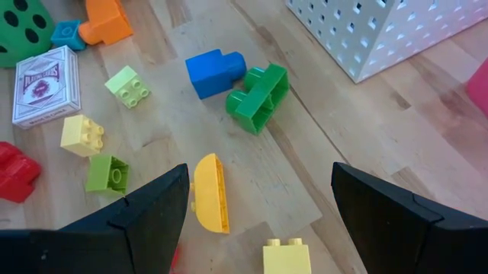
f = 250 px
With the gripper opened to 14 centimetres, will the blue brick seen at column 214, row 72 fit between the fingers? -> yes
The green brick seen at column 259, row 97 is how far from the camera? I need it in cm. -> It's roughly 22.7 centimetres from the lens.
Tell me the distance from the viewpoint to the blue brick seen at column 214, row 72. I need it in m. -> Roughly 0.247 metres.
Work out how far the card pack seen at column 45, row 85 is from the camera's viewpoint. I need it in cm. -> Somewhere near 28.6 centimetres.
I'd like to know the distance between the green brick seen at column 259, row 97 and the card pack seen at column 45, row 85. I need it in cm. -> 25.3 centimetres or so.
